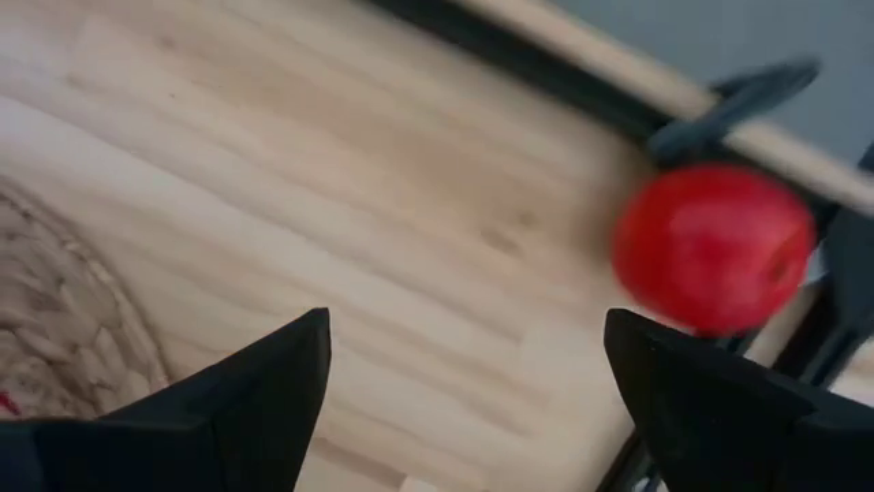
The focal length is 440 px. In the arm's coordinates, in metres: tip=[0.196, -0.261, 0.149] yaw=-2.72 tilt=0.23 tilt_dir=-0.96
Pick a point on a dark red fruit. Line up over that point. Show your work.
Dark red fruit: pixel (714, 243)
Where the gripper would land: (463, 246)
Offset right in the image ≈ 0.107 m
Offset up in the image ≈ 0.010 m
Image right, in the arm's axes = (cos(yaw), sin(yaw)) = (cos(-2.72), sin(-2.72)) = (-0.912, -0.409)
Image up, in the arm's axes = (-sin(yaw), cos(yaw)) = (0.409, -0.912)
Move = offset right · image right + offset up · image up = 0.107 · (-0.912, -0.409) + 0.010 · (0.409, -0.912) = (-0.093, -0.053) m
Goal = tip + move = (0.196, -0.261) + (-0.093, -0.053) = (0.103, -0.314) m
Distance to move = √((-0.093)² + (-0.053)²) = 0.107 m
Lined up already (within 0.02 m)? 0.107 ≥ 0.02, so no
